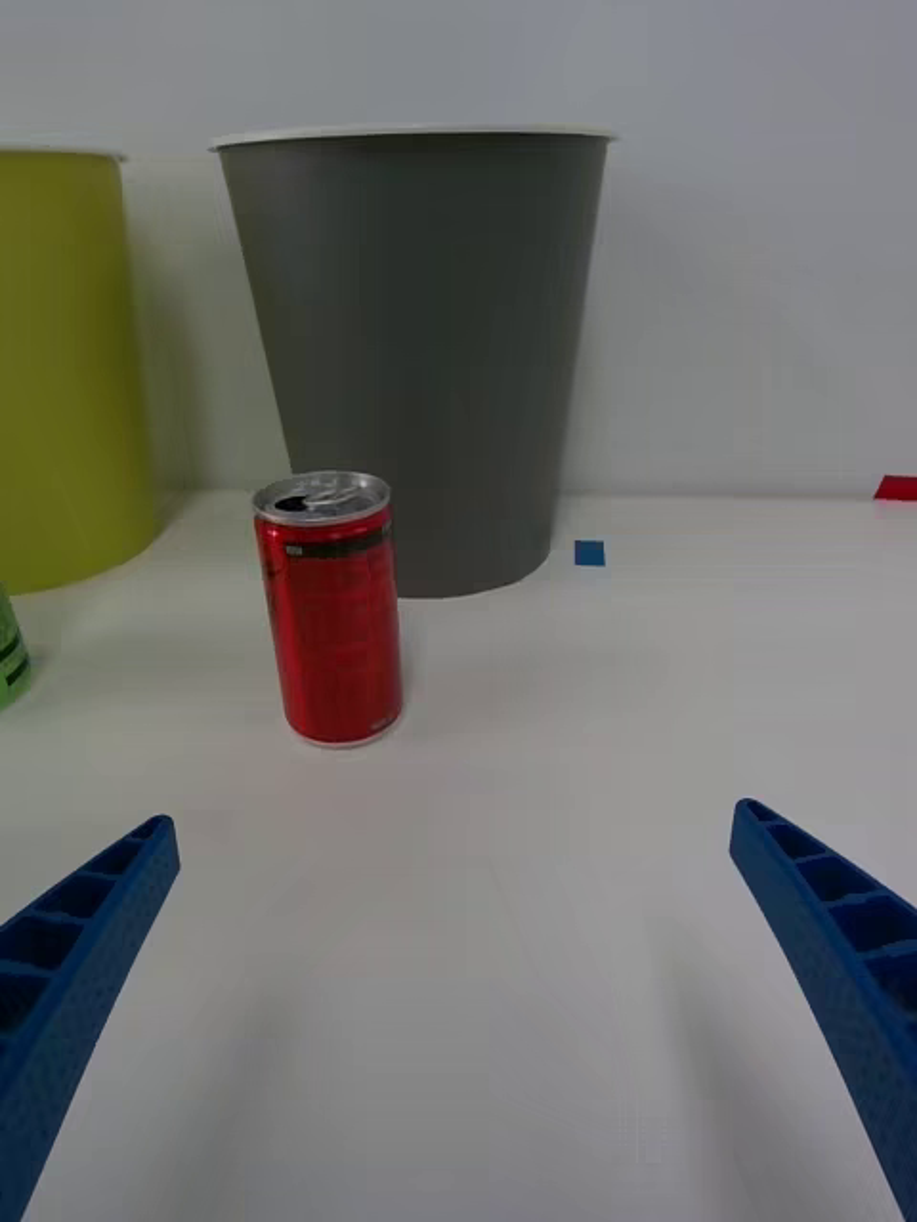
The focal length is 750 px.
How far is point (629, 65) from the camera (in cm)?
43.9
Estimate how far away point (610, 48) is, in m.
0.435
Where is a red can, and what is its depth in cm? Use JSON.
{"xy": [327, 606], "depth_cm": 28.3}
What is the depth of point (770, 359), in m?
0.519
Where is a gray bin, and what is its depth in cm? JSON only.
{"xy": [417, 344], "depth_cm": 35.8}
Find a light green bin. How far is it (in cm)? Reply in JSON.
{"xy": [67, 363], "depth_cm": 40.4}
